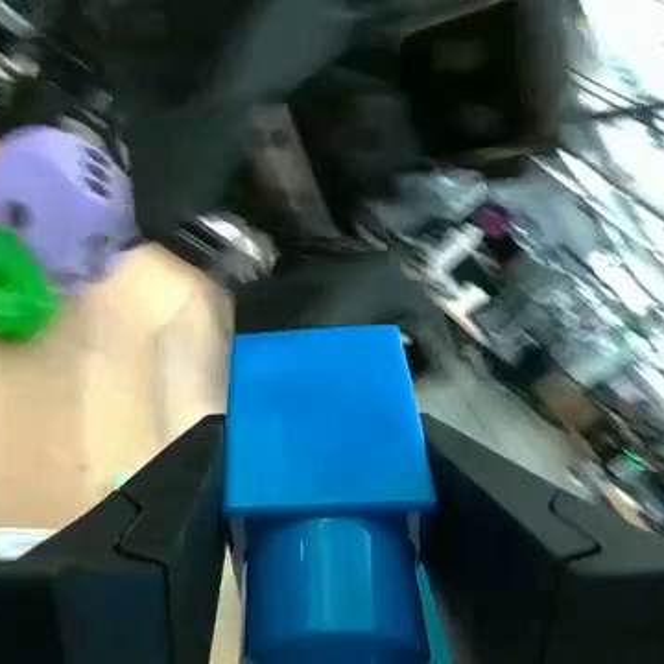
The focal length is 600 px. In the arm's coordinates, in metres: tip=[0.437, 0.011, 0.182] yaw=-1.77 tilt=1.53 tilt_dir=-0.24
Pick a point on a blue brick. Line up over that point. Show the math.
Blue brick: pixel (329, 460)
Going straight down, the gripper lands at: (314, 436)
Offset right in the picture: about -0.006 m (measured in the arm's xy plane; from this camera angle, the point appears right of the landing spot)
Offset up in the picture: about -0.021 m
Picture right, in the arm's axes = (cos(yaw), sin(yaw)) = (cos(-1.77), sin(-1.77)) = (-0.198, -0.980)
Picture up, in the arm's axes = (-sin(yaw), cos(yaw)) = (0.980, -0.198)
Move = offset right * picture right + offset up * picture up = -0.006 * (-0.198, -0.980) + (-0.021) * (0.980, -0.198) = (-0.019, 0.010) m
New position = tip + move = (0.437, 0.011) + (-0.019, 0.010) = (0.418, 0.021) m
Length of the move = sqrt((-0.019)^2 + 0.010^2) = 0.021 m
Lined up before moving (within 0.02 m)? 0.021 >= 0.02, so no
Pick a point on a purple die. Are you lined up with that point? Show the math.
Purple die: pixel (50, 190)
Going straight down, the gripper lands at: (314, 436)
Offset right in the picture: about -0.098 m
Offset up in the picture: about 0.259 m
Picture right, in the arm's axes = (cos(yaw), sin(yaw)) = (cos(-1.77), sin(-1.77)) = (-0.198, -0.980)
Picture up, in the arm's axes = (-sin(yaw), cos(yaw)) = (0.980, -0.198)
Move = offset right * picture right + offset up * picture up = -0.098 * (-0.198, -0.980) + 0.259 * (0.980, -0.198) = (0.273, 0.045) m
New position = tip + move = (0.437, 0.011) + (0.273, 0.045) = (0.710, 0.056) m
Length of the move = sqrt(0.273^2 + 0.045^2) = 0.277 m
Lined up (within 0.02 m)? 0.277 >= 0.02, so no
